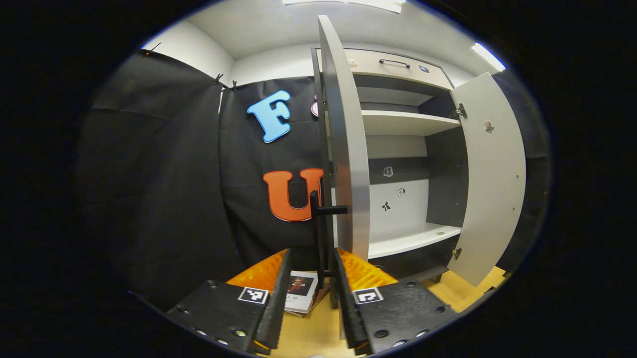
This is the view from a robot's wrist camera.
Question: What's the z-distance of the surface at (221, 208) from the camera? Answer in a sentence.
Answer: Measured from the camera, the surface at (221, 208) is 0.705 m away.

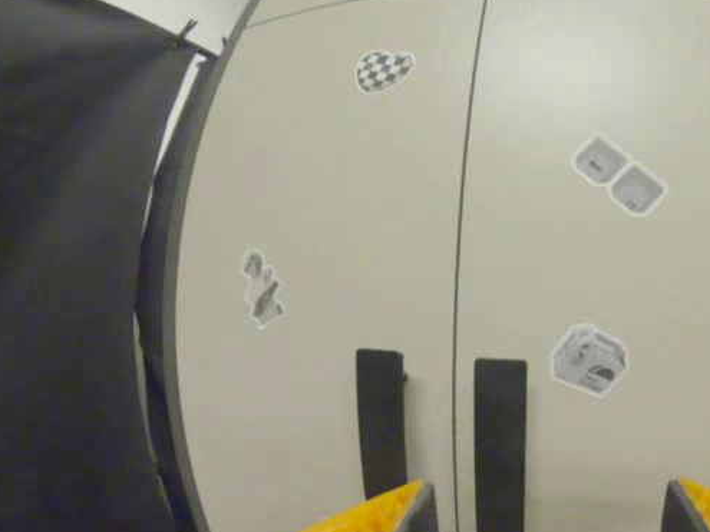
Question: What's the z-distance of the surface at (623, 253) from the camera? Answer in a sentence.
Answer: Measured from the camera, the surface at (623, 253) is 0.242 m away.

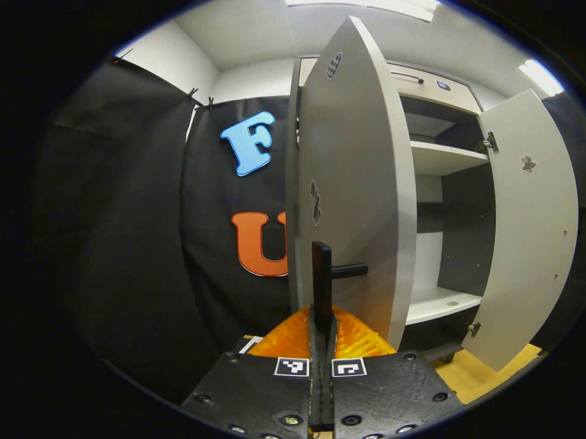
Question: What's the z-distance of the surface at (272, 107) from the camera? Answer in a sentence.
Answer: Measured from the camera, the surface at (272, 107) is 0.785 m away.

